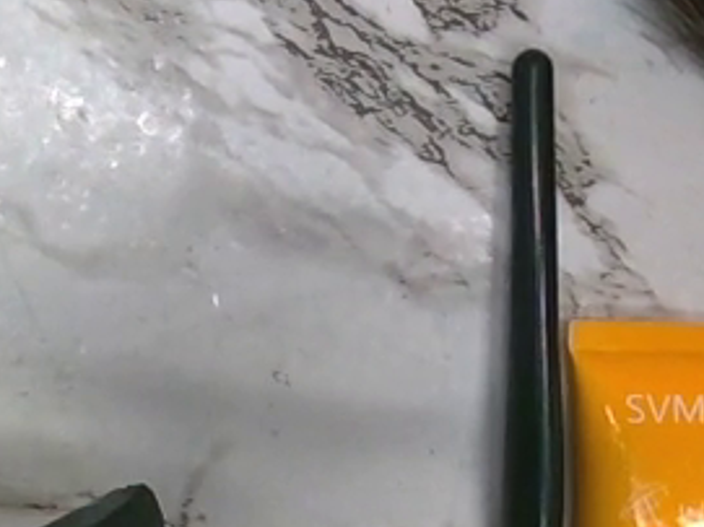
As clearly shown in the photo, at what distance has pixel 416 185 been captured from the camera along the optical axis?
0.20m

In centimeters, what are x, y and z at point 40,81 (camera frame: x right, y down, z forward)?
(-5.1, -3.0, 18.4)

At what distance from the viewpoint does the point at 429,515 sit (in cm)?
20.1

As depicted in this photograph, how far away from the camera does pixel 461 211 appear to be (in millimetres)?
199

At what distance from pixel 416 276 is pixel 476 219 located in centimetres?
1.6

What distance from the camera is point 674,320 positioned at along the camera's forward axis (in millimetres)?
210

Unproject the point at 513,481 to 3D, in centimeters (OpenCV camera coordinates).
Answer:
(3.2, 4.4, 19.9)

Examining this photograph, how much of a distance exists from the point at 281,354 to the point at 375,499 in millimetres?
34

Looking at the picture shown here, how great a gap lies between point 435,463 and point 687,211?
7.5cm

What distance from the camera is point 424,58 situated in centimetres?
19.7

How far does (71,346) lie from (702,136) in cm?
13.1

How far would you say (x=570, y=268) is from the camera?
8.06 inches

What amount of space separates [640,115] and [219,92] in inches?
3.27

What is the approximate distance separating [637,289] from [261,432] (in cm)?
8.2

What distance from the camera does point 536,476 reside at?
0.20m

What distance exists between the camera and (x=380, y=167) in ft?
0.64

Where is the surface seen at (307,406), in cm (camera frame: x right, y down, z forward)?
(-0.8, 2.7, 19.5)

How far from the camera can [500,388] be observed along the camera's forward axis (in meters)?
0.20
